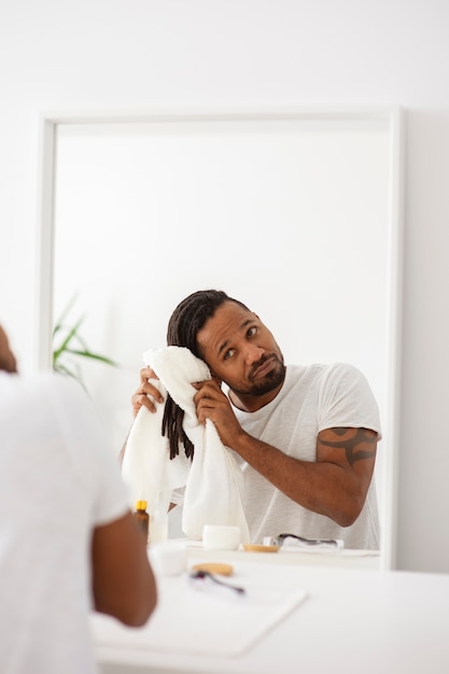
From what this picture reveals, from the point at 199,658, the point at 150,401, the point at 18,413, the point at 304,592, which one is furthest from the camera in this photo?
the point at 150,401

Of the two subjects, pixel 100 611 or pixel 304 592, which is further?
pixel 304 592

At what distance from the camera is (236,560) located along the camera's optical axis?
2.01 metres

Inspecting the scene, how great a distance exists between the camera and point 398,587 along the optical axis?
1.85 metres

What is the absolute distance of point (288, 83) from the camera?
2.06 m

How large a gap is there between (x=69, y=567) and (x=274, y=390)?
1.01 metres

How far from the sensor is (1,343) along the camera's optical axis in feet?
4.10

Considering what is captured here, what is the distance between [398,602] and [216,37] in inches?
49.7

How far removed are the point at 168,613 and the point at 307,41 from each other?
1.24 m

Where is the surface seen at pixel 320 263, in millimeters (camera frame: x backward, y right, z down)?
(-2006, 205, -158)

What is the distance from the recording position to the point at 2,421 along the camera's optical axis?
1053 mm

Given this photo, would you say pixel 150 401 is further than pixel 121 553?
Yes

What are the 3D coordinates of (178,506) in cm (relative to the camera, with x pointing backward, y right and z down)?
(-204, -10, 37)

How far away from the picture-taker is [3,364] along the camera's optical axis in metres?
1.26

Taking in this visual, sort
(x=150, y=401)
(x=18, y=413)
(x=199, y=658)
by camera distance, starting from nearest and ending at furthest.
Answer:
1. (x=18, y=413)
2. (x=199, y=658)
3. (x=150, y=401)

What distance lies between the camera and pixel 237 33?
208cm

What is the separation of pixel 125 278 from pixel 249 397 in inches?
15.2

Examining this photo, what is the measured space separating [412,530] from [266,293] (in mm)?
594

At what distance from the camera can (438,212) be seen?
1990 millimetres

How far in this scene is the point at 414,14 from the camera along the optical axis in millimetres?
2012

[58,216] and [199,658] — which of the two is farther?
[58,216]

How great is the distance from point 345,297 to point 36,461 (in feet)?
3.51

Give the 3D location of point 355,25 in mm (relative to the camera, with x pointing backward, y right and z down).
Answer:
(-2031, 285, -675)
